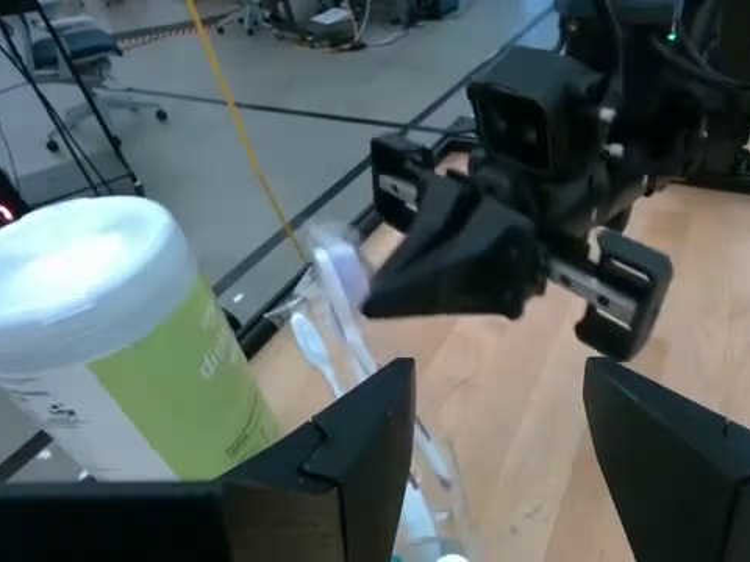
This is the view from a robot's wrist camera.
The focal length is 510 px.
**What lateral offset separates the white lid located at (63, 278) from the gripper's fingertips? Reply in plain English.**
Best guess: 185 millimeters left.

